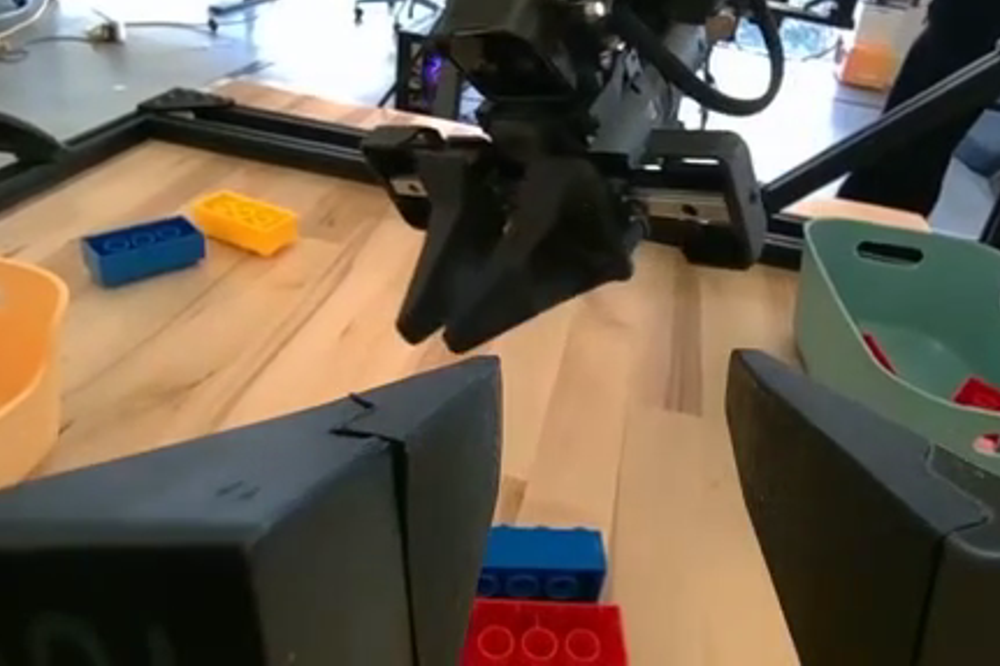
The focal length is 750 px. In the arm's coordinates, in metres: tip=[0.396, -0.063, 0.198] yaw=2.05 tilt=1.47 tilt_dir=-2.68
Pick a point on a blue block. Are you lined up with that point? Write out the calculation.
Blue block: at (544, 560)
Where the gripper would land if it went straight down: below the image
Gap right in the image ≈ 0.018 m
Gap up in the image ≈ 0.124 m
Image right, in the arm's axes = (cos(yaw), sin(yaw)) = (cos(2.05), sin(2.05)) = (-0.461, 0.887)
Image up, in the arm's axes = (-sin(yaw), cos(yaw)) = (-0.887, -0.461)
Move = gap right · image right + gap up · image up = 0.018 · (-0.461, 0.887) + 0.124 · (-0.887, -0.461) = (-0.118, -0.041) m
Target = tip + move = (0.396, -0.063) + (-0.118, -0.041) = (0.278, -0.104) m
Distance to move = √((-0.118)² + (-0.041)²) = 0.125 m
Lined up (within 0.02 m)? 0.125 ≥ 0.02, so no
